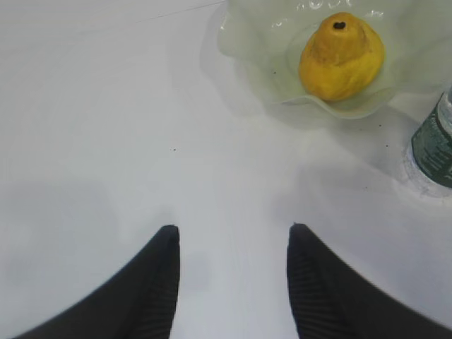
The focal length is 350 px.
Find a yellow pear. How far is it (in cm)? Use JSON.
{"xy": [342, 56], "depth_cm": 28.4}
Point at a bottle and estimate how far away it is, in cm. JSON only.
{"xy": [429, 153], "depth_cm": 25.0}
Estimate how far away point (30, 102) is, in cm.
40.2
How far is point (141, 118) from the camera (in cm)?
36.7
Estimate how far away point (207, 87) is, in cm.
37.3
